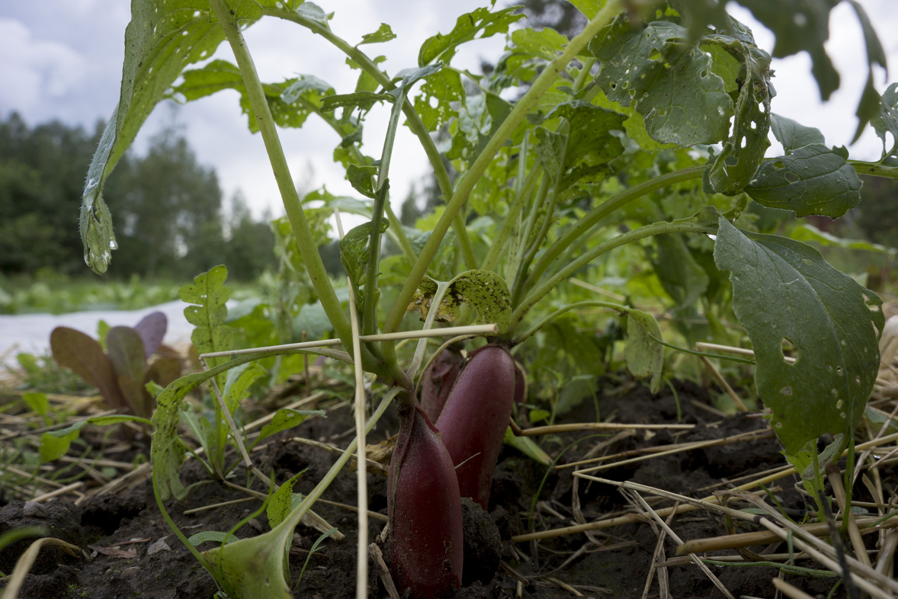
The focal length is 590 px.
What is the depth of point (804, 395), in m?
0.20
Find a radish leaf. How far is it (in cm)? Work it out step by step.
Pixel: (809, 327)
Edge pixels: (721, 217), (848, 433)
Apparent size = √((848 − 721)² + (433 − 217)²) = 251 px
Actual size ≈ 8.7 cm
Depth = focal length × actual size ÷ apparent size = 590 × 8.7 ÷ 251 = 20.5 cm
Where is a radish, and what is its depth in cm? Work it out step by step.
Pixel: (478, 419)
Edge pixels: (467, 496), (490, 345)
Apparent size = √((490 − 467)² + (496 − 345)²) = 153 px
Actual size ≈ 7.0 cm
Depth = focal length × actual size ÷ apparent size = 590 × 7.0 ÷ 153 = 27.0 cm
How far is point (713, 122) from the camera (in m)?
0.23
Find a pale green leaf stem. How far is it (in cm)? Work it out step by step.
Pixel: (593, 256)
Edge pixels: (511, 313), (714, 227)
Apparent size = √((714 − 511)² + (313 − 227)²) = 220 px
Actual size ≈ 10.5 cm
Depth = focal length × actual size ÷ apparent size = 590 × 10.5 ÷ 220 = 28.2 cm
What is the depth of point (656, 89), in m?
0.24
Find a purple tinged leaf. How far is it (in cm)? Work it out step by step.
Pixel: (128, 365)
Edge pixels: (120, 327), (140, 414)
Apparent size = √((140 − 120)² + (414 − 327)²) = 89 px
Actual size ≈ 6.9 cm
Depth = focal length × actual size ÷ apparent size = 590 × 6.9 ÷ 89 = 45.7 cm
